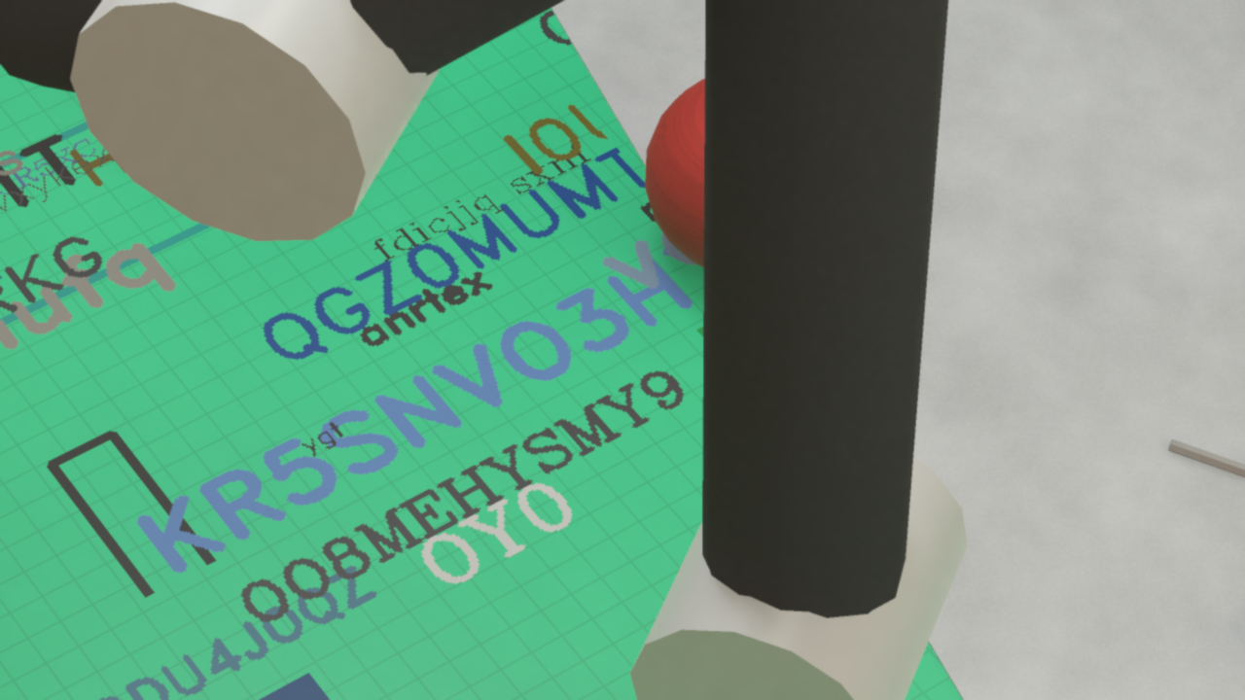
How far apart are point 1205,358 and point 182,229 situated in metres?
0.345

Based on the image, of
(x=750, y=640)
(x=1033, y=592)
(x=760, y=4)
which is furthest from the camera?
(x=1033, y=592)

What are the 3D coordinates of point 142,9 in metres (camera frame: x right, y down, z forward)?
(-0.099, -0.070, 0.731)

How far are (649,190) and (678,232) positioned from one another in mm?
19

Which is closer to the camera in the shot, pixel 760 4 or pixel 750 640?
pixel 760 4

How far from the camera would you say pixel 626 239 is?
1198 millimetres

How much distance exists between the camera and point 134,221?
1.197 m

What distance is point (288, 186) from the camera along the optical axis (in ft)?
2.479

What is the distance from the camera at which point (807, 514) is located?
0.868 metres

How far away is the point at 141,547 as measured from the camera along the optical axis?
1.109 metres

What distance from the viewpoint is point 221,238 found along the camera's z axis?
1.193 m

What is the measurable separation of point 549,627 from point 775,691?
19.9cm

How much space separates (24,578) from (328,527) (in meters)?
0.095

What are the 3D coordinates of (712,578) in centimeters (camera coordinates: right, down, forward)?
(2.3, 5.9, 91.0)

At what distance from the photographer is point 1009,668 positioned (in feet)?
3.571

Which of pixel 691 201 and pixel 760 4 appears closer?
pixel 760 4

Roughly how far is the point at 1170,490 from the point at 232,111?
477 millimetres

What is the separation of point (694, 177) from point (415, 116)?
0.132 m

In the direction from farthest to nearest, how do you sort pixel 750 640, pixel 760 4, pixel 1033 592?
pixel 1033 592 > pixel 750 640 > pixel 760 4

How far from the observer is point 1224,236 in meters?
1.206

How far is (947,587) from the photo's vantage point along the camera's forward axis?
3.095 feet

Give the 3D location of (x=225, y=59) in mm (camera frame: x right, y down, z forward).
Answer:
(-82, -60, 733)
